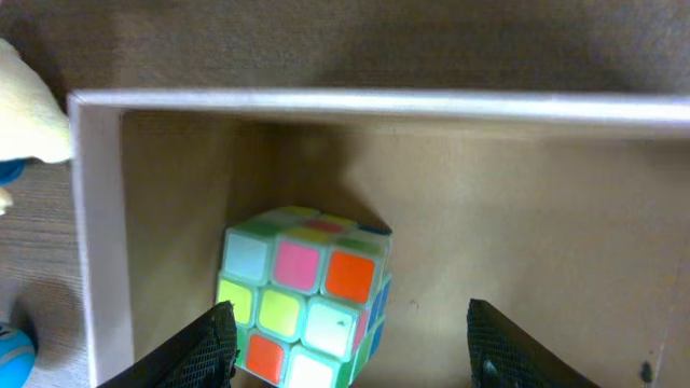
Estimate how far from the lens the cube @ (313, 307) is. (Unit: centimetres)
12.2 centimetres
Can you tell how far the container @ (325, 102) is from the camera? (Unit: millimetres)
71 millimetres
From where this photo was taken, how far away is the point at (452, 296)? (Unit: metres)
0.169 metres
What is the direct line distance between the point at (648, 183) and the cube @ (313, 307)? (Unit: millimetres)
143 millimetres
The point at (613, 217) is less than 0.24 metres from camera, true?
Yes
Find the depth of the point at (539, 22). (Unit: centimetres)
14.4 centimetres
